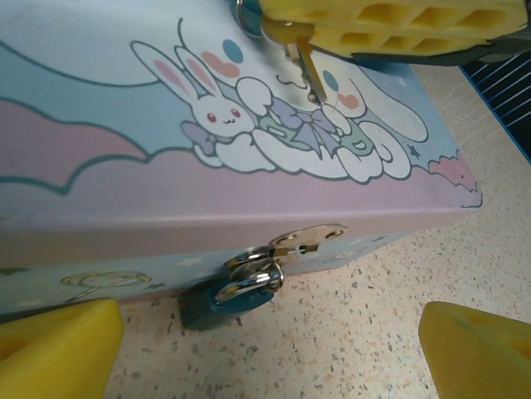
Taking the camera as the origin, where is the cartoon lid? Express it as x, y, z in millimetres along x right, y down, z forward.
(-18, -13, 58)
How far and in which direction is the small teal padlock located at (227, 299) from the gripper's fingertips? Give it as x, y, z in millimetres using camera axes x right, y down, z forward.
(-13, -4, 4)
